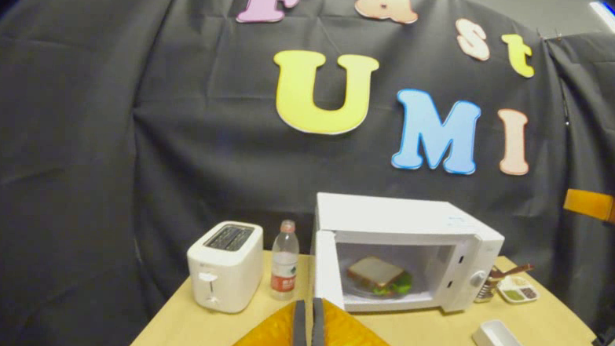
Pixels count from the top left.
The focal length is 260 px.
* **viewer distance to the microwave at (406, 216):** 586 millimetres
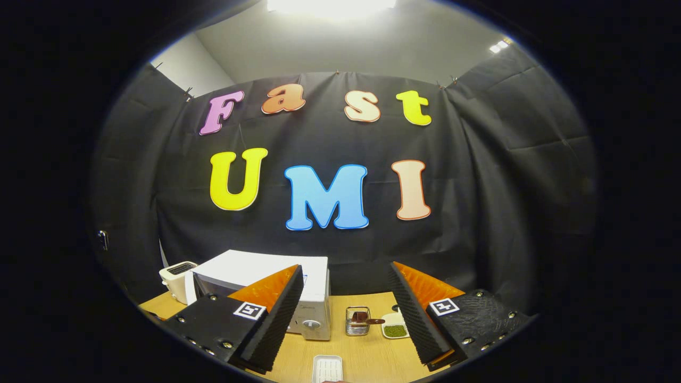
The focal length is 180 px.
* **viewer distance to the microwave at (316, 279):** 412 millimetres
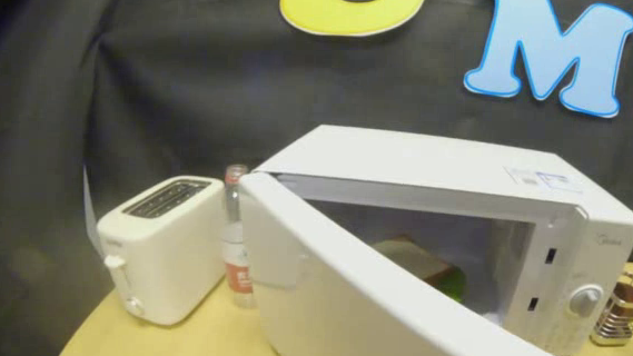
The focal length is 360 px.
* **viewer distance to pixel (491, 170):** 422 millimetres
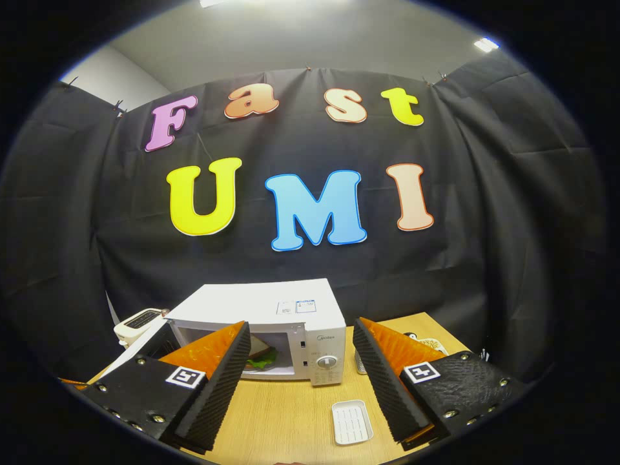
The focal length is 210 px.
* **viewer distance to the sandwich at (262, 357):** 434 millimetres
